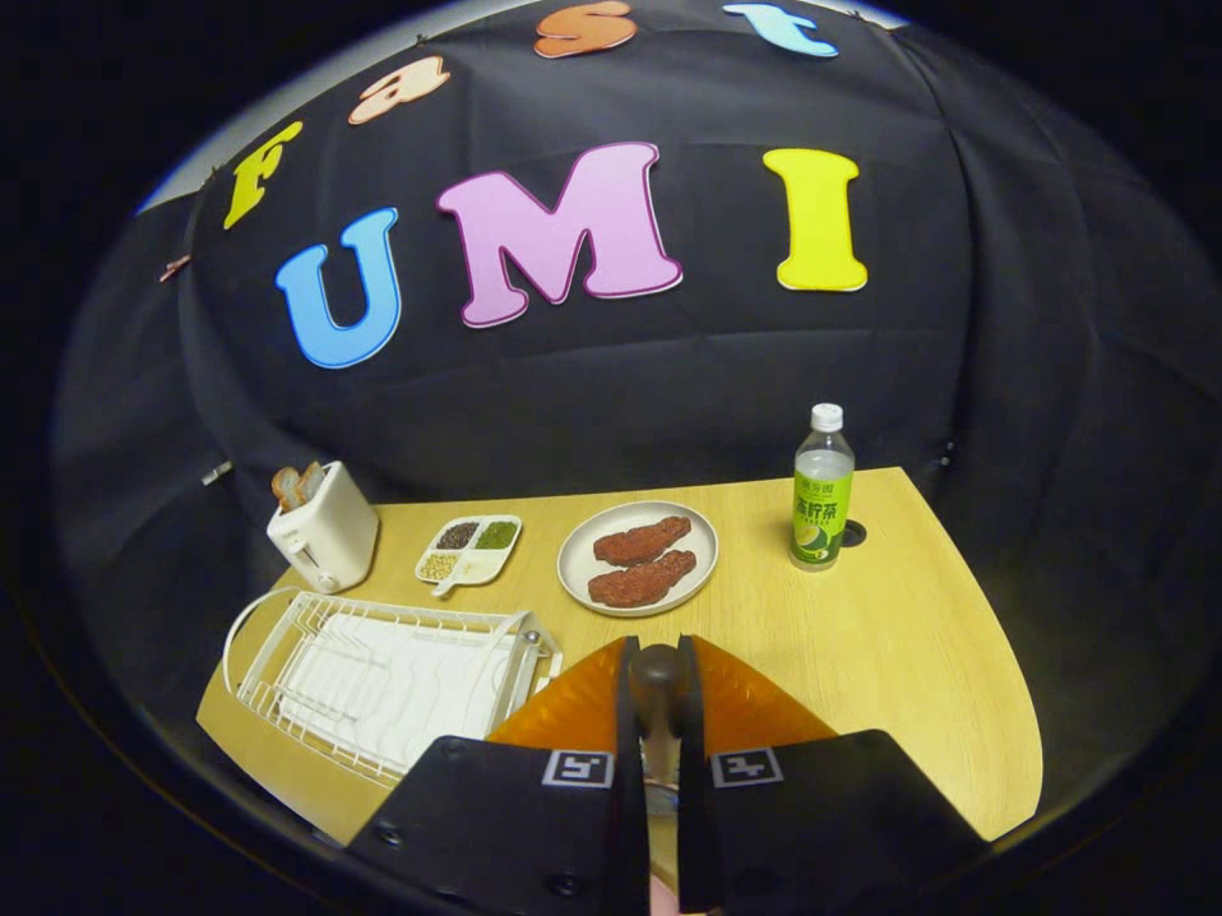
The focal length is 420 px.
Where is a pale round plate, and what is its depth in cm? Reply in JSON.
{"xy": [582, 567], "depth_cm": 49.7}
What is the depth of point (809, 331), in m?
0.59
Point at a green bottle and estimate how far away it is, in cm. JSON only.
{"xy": [825, 461], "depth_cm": 36.9}
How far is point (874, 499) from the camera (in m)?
0.52
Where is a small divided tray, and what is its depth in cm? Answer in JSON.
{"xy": [475, 560], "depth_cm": 52.5}
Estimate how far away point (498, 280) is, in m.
0.54
